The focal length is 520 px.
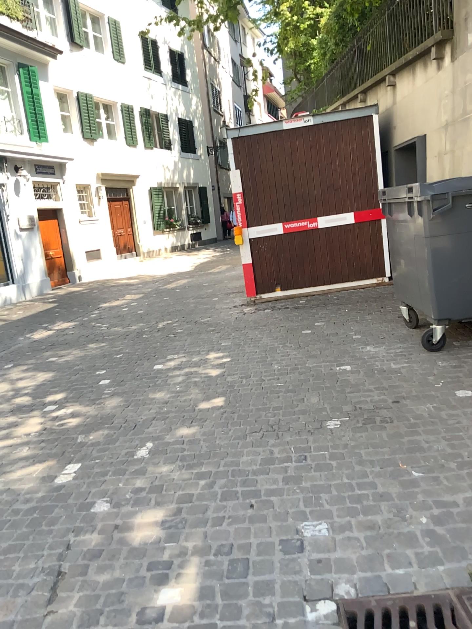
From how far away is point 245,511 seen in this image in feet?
7.70

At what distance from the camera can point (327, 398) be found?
358 cm

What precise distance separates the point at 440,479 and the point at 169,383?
2514 millimetres

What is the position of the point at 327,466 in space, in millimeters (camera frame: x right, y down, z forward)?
(456, 781, 2646)

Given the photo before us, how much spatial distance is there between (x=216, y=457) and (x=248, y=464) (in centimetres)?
22

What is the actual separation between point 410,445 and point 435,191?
202 cm

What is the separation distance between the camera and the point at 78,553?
7.18 feet

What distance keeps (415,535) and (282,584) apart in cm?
58

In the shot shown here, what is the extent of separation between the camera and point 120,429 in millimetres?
3496

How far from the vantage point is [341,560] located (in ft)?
6.46

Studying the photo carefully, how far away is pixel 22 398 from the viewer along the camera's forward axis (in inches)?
179

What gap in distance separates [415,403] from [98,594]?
2186 millimetres

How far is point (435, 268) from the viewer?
400 centimetres

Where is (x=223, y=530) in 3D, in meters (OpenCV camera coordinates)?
(-0.06, 0.93, 2.22)

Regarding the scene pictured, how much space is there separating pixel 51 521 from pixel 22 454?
0.97 metres

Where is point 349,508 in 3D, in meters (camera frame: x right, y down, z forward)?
(0.49, 0.86, 2.28)

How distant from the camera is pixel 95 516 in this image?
245cm

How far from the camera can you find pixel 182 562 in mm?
2051
